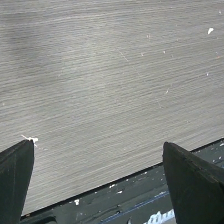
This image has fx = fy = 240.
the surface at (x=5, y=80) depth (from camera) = 233 millimeters
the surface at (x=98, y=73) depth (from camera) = 281 millimeters
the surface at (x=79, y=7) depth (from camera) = 245 millimeters
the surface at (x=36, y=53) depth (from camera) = 240 millimeters
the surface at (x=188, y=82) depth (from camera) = 355 millimeters
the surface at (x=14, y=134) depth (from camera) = 256 millimeters
